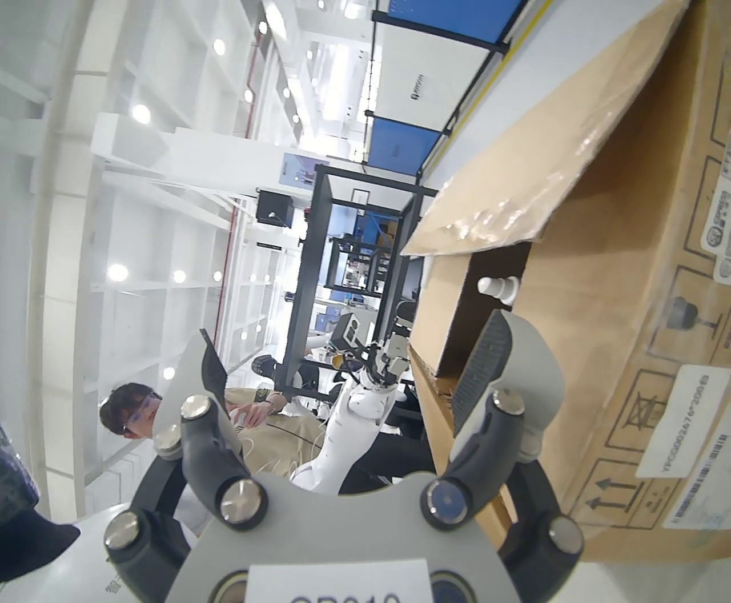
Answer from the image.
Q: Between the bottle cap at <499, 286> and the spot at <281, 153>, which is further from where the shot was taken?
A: spot at <281, 153>
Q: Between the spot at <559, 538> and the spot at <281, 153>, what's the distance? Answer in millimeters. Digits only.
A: 4299
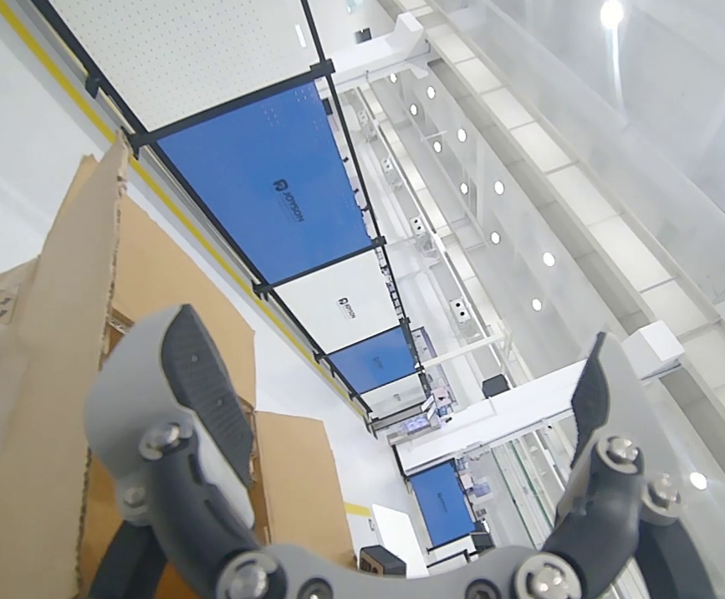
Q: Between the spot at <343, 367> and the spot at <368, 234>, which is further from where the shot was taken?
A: spot at <343, 367>
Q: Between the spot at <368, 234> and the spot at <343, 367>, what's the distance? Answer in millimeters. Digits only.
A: 2239
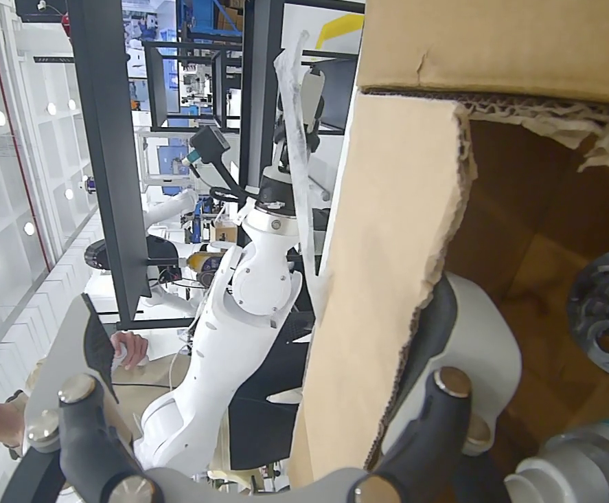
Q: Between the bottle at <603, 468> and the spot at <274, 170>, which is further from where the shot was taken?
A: spot at <274, 170>
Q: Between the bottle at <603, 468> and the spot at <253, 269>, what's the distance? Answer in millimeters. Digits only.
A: 332
